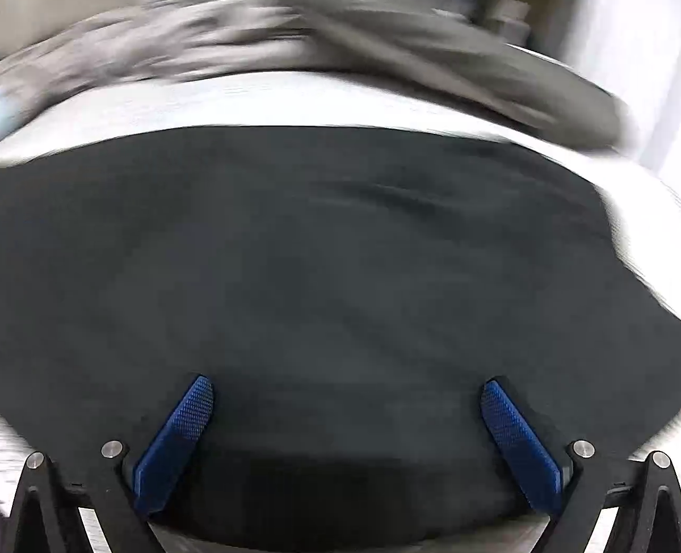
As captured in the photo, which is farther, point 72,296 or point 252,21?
point 252,21

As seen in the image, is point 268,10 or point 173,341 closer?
point 173,341

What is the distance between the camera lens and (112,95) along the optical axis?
542mm

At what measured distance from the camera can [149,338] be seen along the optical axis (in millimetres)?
149

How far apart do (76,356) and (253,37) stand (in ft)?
2.658

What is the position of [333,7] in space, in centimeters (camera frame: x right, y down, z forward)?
(-1.6, -59.4, 53.3)

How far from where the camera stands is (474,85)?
565 millimetres

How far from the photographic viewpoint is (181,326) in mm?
156

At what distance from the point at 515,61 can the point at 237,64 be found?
0.646 metres

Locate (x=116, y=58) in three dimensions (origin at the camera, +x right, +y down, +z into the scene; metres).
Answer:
(-0.641, -0.634, 0.604)

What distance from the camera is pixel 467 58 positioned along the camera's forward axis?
1.742 feet

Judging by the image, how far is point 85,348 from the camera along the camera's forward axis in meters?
0.138

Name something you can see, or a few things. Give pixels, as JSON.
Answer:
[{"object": "pants", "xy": [334, 270]}]

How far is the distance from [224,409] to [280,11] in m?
0.847

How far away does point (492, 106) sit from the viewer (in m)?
0.566

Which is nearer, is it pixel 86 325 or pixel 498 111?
pixel 86 325

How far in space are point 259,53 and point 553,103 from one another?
0.700m

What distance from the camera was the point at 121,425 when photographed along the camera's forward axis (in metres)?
0.115
